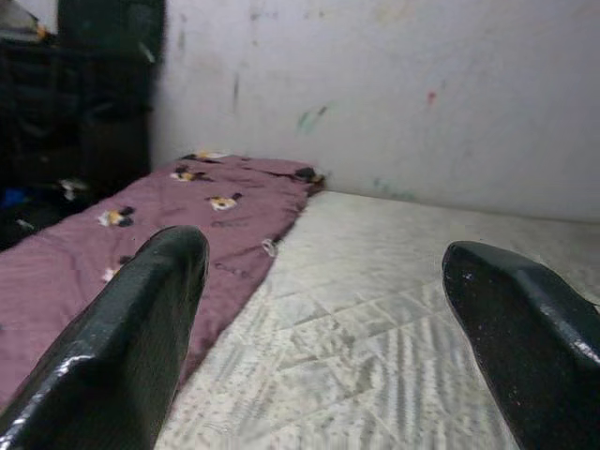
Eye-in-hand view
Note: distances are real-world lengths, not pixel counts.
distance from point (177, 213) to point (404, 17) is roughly 98 centimetres
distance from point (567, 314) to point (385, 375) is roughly 64 centimetres
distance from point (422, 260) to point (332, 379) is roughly 51 centimetres
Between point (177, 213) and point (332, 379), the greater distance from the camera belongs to point (177, 213).
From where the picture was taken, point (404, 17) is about 128 centimetres away.
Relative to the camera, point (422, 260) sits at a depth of 103 centimetres.
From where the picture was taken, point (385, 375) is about 65 centimetres away.
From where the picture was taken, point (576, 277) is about 100 centimetres away.
